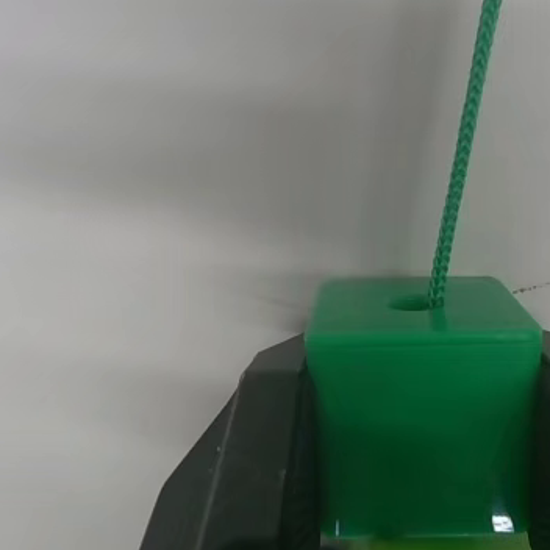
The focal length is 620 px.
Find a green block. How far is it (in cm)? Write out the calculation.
Pixel: (425, 391)
Opposite edges: (317, 407), (530, 407)
Span in pixels = 530 - 317 = 213 px
True span ≈ 2.6 cm
Distance from the camera = focal length × true span / span in pixels = 620 × 2.6 / 213 = 7.6 cm
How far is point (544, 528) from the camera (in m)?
0.074
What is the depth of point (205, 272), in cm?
10.2
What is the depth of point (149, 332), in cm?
10.6
